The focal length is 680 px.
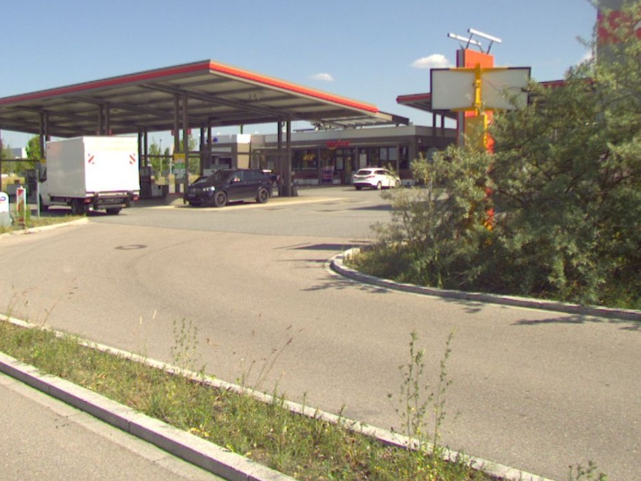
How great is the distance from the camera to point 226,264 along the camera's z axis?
13.0m

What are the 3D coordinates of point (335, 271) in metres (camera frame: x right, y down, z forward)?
(0.22, 0.49, 11.26)

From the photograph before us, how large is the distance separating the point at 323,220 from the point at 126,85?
14271 mm

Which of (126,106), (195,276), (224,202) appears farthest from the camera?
(126,106)

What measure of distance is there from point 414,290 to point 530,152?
2320mm

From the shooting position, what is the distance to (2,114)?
44.8 meters

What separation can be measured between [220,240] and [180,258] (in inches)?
136

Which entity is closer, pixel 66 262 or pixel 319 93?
pixel 66 262

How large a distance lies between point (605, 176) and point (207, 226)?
47.5 ft

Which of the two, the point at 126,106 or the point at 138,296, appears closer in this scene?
the point at 138,296

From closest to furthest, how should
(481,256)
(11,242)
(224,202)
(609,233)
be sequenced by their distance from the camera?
(609,233), (481,256), (11,242), (224,202)

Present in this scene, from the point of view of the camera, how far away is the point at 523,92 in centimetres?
1060

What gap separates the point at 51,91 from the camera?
118 feet

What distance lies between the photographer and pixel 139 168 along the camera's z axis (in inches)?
1051

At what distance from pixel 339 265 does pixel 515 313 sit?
4.24m

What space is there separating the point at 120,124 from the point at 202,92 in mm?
15890

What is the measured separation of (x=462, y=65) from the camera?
12092 millimetres

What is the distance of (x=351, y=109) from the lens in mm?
36109

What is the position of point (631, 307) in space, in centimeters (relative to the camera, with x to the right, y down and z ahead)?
(310, 64, 726)

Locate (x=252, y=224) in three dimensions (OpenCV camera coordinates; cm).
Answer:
(-229, -51, 2238)

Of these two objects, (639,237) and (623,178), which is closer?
(639,237)

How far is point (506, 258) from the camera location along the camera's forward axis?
28.8 ft

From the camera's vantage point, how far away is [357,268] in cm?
1160
